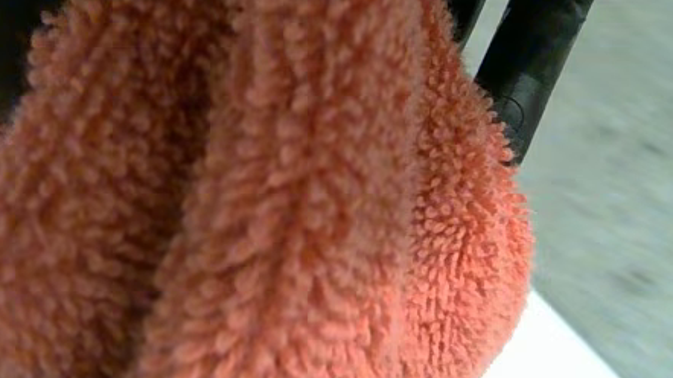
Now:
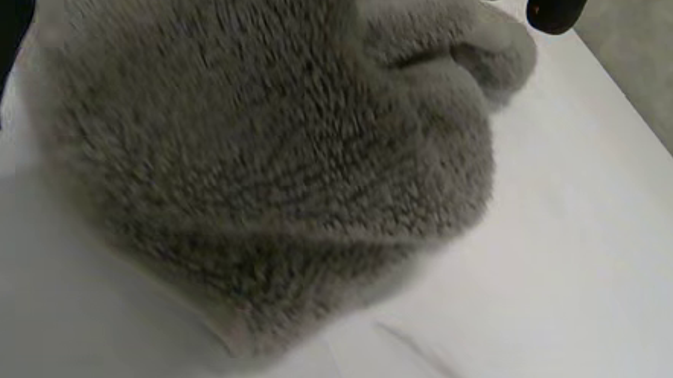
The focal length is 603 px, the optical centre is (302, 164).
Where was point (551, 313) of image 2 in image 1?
out of view
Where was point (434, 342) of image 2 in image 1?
out of view
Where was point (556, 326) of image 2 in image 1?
out of view
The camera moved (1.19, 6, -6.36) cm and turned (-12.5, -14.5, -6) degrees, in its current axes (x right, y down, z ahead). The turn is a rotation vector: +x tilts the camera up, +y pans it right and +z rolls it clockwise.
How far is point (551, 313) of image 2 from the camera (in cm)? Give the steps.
Match in image 1: out of view, so can't triangulate
Estimated depth ≈ 25.0 cm
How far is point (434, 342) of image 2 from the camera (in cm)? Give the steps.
Match in image 1: out of view, so can't triangulate
Estimated depth ≈ 19.3 cm
